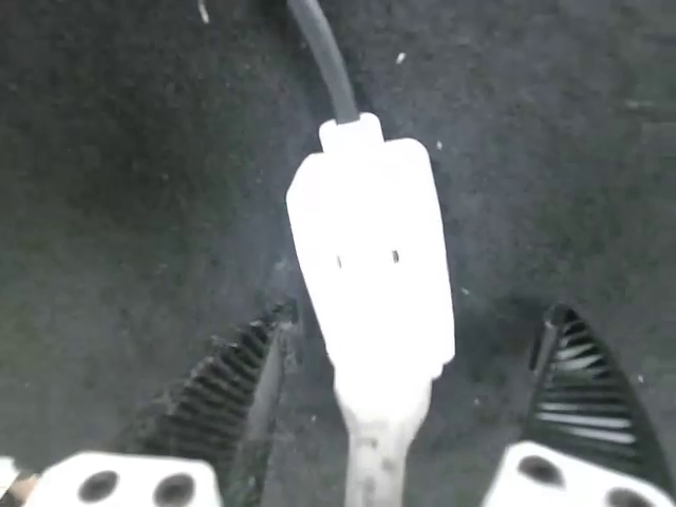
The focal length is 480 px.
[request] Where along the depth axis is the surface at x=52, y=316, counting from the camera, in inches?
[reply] 5.6 inches.
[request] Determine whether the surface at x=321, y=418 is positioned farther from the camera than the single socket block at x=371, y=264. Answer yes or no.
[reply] Yes.
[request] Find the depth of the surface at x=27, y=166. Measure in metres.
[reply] 0.118 metres.
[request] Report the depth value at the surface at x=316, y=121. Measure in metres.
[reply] 0.104 metres.
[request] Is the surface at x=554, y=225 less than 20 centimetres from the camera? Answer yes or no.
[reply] Yes.
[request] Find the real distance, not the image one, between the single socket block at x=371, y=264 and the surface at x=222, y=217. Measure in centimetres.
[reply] 4.1 centimetres.
